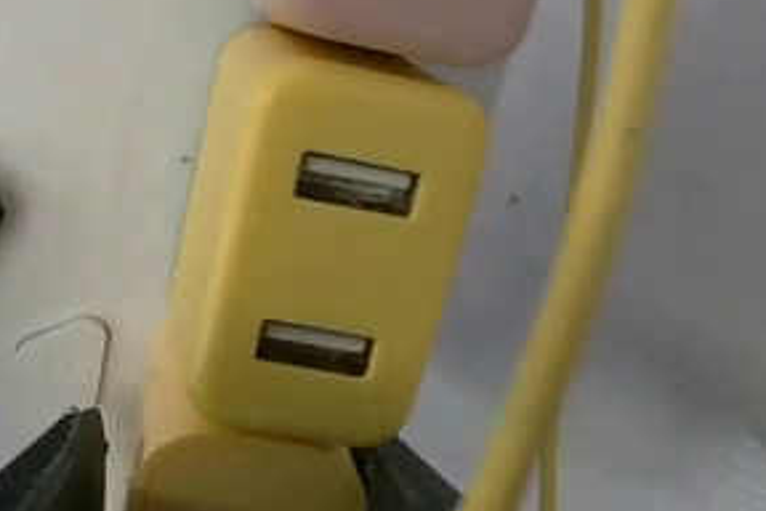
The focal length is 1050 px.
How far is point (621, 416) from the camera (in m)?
0.21
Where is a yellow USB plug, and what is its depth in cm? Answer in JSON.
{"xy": [341, 163], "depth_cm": 11.3}
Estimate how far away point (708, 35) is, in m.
0.20
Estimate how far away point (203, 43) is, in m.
0.14
